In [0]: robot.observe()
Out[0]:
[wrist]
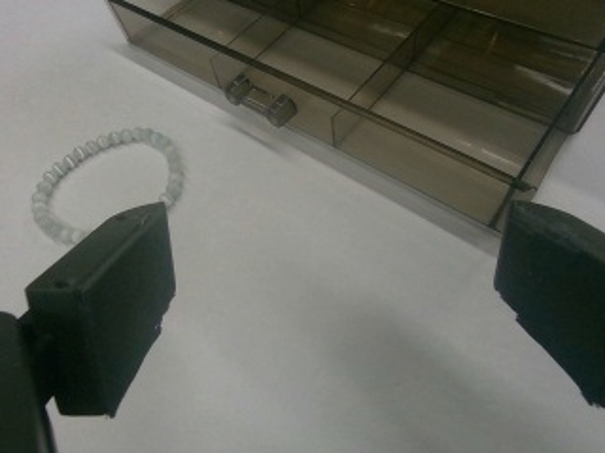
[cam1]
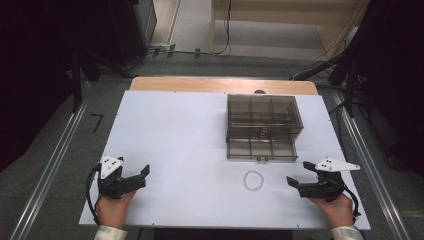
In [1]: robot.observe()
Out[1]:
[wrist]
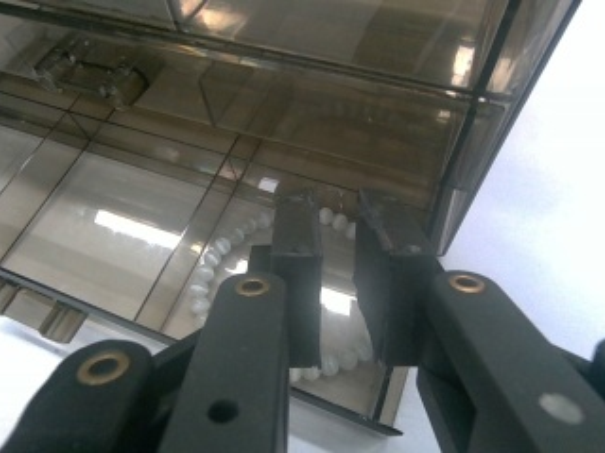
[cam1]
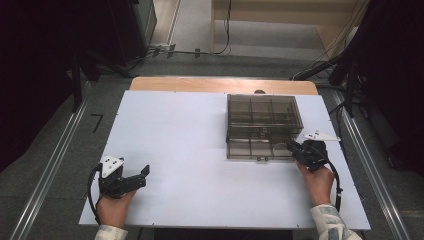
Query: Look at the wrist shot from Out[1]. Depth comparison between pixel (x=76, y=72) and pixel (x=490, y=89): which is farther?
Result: pixel (x=76, y=72)
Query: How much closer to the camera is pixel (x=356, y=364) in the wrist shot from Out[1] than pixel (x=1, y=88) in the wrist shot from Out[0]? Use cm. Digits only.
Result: 9.9
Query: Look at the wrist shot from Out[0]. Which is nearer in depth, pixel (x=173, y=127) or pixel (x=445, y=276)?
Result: pixel (x=445, y=276)
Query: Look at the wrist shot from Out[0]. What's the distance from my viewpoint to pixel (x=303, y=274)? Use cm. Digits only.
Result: 15.1
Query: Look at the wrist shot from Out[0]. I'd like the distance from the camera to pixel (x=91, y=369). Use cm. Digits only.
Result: 6.6
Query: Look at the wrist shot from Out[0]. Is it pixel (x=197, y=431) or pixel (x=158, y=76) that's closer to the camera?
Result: pixel (x=197, y=431)
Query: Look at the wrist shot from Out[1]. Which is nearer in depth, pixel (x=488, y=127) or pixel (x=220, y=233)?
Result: pixel (x=488, y=127)
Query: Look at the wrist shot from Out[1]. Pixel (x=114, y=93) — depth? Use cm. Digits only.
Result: 11.8
